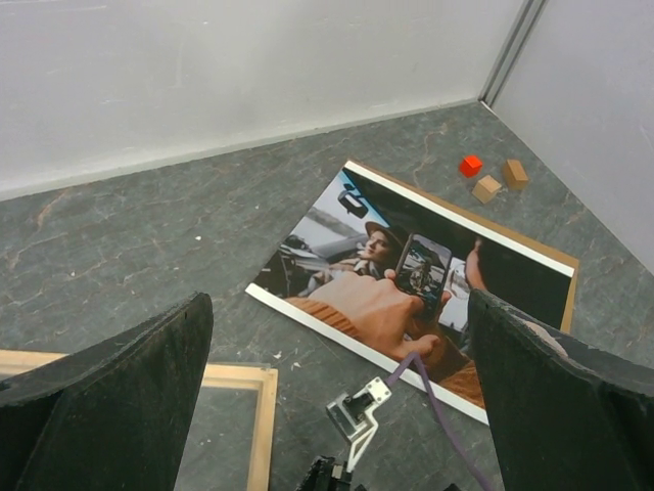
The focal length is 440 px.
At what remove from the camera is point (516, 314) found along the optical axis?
11.6cm

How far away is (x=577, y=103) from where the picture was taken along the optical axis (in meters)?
0.765

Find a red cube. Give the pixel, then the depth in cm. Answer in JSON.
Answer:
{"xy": [470, 165], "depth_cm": 74.9}

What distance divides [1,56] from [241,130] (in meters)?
0.321

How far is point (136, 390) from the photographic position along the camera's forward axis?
96 mm

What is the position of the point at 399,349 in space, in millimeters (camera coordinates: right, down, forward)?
(91, 130, 551)

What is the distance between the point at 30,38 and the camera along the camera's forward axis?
510 mm

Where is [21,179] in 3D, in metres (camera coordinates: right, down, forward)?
(-0.423, -0.091, 0.625)

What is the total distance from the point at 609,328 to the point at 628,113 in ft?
1.155

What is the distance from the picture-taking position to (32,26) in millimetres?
503

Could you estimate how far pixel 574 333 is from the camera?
60.1 centimetres

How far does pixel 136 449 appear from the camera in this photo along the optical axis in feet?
0.314

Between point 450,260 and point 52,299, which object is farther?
point 450,260

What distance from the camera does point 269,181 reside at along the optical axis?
694mm

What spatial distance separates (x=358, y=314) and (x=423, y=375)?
11.1 centimetres

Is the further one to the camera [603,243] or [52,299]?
[603,243]

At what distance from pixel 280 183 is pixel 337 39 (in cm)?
24.1
